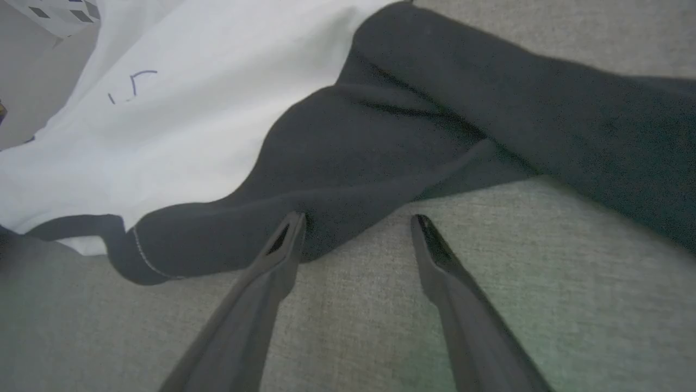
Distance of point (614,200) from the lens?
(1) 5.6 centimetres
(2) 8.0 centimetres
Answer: 2
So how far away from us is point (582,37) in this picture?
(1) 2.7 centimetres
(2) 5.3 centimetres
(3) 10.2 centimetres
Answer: 3
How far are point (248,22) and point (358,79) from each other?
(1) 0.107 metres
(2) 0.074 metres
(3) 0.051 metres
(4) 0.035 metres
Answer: 1
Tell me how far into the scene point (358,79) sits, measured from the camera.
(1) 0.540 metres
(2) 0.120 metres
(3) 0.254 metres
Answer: 2
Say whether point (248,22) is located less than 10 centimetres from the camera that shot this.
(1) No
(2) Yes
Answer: 1
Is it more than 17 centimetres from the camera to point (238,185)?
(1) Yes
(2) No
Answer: 2
